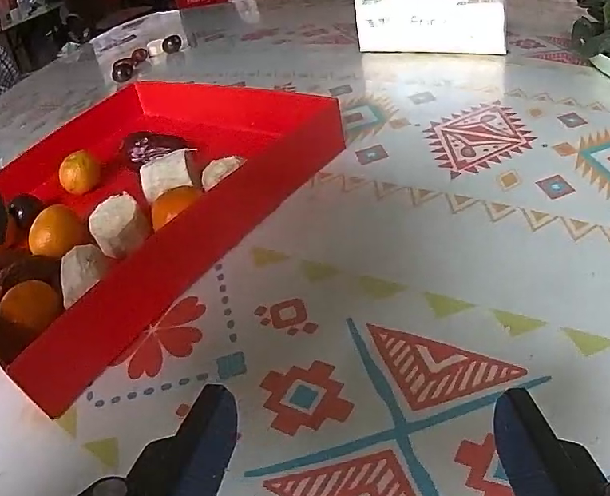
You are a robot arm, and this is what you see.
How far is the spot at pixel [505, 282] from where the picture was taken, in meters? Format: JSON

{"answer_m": 0.196}

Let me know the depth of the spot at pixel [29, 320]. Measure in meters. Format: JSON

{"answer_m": 0.206}

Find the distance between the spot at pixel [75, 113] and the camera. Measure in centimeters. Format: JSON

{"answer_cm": 50.9}

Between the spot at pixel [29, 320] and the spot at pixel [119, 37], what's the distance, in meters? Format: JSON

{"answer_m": 0.783}

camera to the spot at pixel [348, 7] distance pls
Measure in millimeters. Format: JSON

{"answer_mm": 617}

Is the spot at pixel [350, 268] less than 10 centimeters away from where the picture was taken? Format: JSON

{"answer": false}

